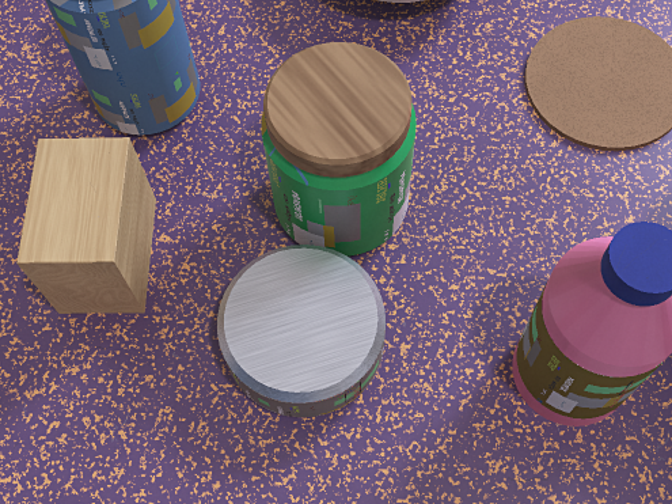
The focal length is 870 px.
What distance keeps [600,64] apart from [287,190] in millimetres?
227

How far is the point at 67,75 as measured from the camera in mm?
546

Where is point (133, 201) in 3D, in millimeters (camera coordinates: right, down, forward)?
(-106, -26, 453)

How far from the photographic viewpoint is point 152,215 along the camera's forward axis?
1.625ft

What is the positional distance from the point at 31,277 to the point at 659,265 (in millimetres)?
292

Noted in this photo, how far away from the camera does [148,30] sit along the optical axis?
0.445 meters

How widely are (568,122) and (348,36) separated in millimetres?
148

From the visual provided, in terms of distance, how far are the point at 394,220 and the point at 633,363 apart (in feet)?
0.521

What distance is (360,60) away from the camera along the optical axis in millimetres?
422

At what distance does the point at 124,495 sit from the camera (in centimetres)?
43.2

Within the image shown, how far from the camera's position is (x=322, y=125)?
1.332ft

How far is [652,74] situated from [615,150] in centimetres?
5.9

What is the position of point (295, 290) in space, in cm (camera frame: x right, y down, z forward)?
(-2.1, 1.9, 44.0)

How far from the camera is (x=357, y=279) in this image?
1.450 ft

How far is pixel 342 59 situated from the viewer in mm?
422

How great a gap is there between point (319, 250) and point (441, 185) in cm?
9.7

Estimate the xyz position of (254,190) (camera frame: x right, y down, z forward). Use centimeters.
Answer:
(-4.7, -3.6, 50.6)

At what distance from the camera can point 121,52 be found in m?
0.449
